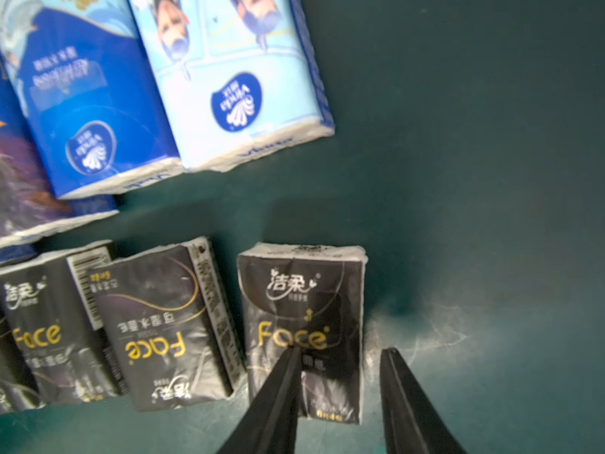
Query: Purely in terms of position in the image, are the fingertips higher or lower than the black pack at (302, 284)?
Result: The fingertips are lower in the image.
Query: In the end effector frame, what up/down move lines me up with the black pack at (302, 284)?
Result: 29 millimeters up in the wrist view.
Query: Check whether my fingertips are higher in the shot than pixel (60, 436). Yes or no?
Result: Yes.
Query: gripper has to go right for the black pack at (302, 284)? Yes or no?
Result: No
